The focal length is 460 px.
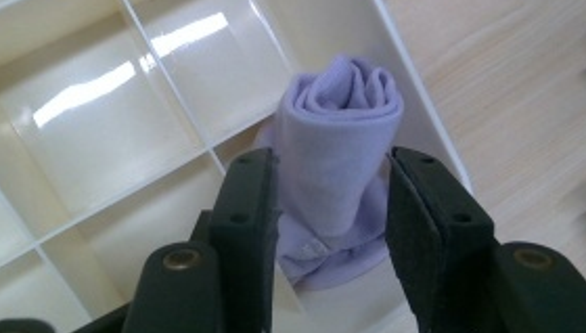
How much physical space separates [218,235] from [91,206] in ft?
0.412

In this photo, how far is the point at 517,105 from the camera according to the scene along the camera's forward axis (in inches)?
9.20

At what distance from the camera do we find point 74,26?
0.168 meters

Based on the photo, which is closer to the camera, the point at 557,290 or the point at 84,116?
the point at 557,290

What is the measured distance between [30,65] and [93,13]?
32 millimetres

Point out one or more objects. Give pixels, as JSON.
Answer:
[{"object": "lilac rolled cloth", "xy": [337, 166]}]

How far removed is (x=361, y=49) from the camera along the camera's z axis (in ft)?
0.479

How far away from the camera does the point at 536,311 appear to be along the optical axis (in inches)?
2.23

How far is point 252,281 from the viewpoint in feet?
0.241

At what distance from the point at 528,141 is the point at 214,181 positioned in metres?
0.163

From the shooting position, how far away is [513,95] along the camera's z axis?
0.763ft

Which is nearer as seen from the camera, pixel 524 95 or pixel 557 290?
pixel 557 290

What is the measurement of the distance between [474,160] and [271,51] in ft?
0.377

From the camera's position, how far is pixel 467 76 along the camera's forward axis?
225 mm

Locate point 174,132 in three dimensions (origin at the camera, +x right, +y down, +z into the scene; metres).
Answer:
(-0.048, -0.014, 0.185)

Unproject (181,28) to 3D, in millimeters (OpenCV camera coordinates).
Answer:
(-46, -57, 185)

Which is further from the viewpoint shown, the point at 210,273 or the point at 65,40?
the point at 65,40

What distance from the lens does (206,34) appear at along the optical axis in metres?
0.188
